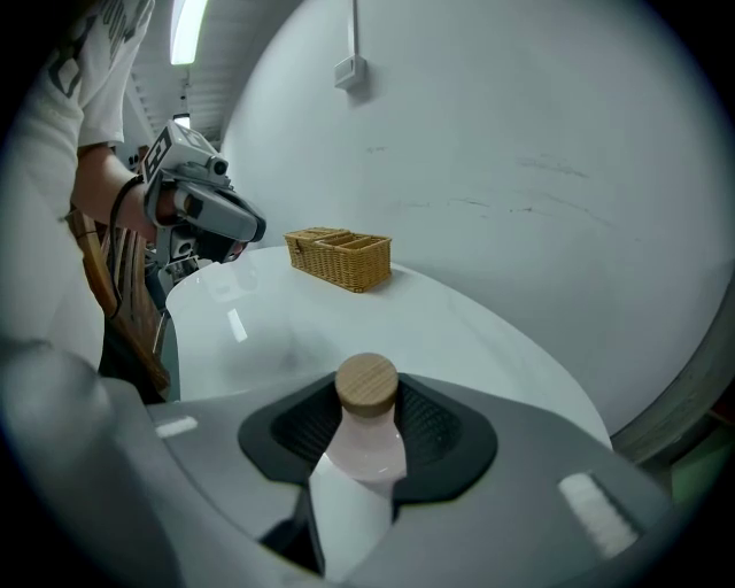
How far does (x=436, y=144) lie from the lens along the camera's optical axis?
30.4 cm

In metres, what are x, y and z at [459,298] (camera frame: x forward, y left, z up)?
(0.334, -0.187, -0.016)

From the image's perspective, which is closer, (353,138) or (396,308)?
(396,308)

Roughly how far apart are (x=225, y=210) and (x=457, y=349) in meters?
0.319

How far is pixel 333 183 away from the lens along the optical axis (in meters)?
0.557

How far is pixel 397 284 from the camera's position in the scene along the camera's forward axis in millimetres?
395

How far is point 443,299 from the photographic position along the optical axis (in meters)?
0.334

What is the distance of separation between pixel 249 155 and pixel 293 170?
877mm

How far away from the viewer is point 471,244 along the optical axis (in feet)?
1.144

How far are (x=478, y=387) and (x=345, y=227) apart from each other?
59.4cm

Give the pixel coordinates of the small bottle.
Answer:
(365,449)

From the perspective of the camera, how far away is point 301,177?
667 mm

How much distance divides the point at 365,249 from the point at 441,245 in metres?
0.198

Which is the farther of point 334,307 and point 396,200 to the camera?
point 396,200

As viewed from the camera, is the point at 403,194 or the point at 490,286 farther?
the point at 403,194

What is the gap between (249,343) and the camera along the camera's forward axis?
0.250 m

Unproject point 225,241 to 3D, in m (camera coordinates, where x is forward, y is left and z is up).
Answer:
(0.169, 0.171, 0.058)

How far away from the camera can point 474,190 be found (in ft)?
0.981
